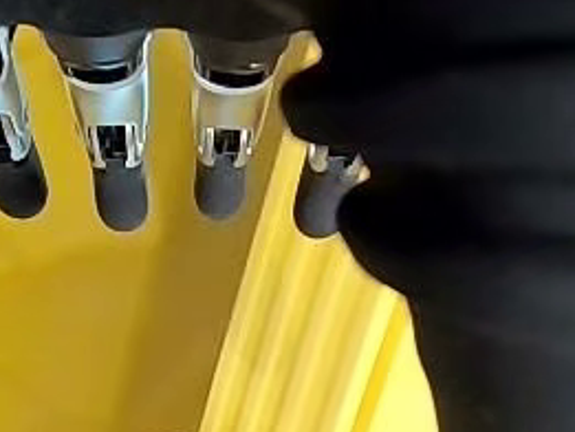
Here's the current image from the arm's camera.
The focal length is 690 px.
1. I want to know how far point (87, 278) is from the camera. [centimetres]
45.8
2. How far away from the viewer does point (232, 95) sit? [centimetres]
13.9
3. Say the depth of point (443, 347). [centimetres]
6.7
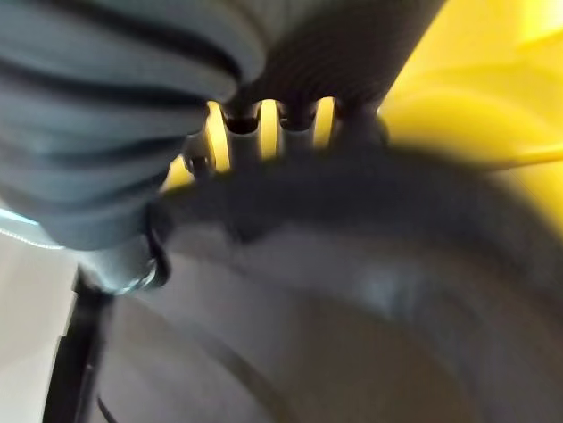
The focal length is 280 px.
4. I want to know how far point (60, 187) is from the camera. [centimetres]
7.2
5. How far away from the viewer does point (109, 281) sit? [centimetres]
11.7
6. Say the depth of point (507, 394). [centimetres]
10.0
